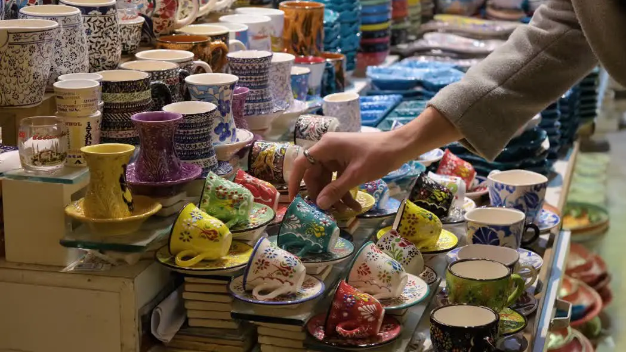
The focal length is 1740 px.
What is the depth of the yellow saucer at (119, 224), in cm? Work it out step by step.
Edge pixels: (64, 211), (162, 207)
Real size ≈ 10.9 cm
Size in pixels = √((162 − 64)² + (211 − 207)²) = 98 px
Depth = focal length × real size ÷ size in pixels = 1740 × 10.9 ÷ 98 = 193.5 cm
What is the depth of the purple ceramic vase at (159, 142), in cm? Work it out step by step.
Edge pixels: (156, 111), (156, 182)
Real size ≈ 8.2 cm
Size in pixels = 182 − 111 = 71 px
Depth = focal length × real size ÷ size in pixels = 1740 × 8.2 ÷ 71 = 201.0 cm
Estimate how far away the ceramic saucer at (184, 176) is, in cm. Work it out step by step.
Edge pixels: (126, 174), (202, 172)
Real size ≈ 8.8 cm
Size in pixels = √((202 − 126)² + (174 − 172)²) = 76 px
Depth = focal length × real size ÷ size in pixels = 1740 × 8.8 ÷ 76 = 201.5 cm
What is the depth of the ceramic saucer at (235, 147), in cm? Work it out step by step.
Edge pixels: (217, 159), (252, 132)
Real size ≈ 5.5 cm
Size in pixels = √((252 − 217)² + (159 − 132)²) = 44 px
Depth = focal length × real size ÷ size in pixels = 1740 × 5.5 ÷ 44 = 217.5 cm
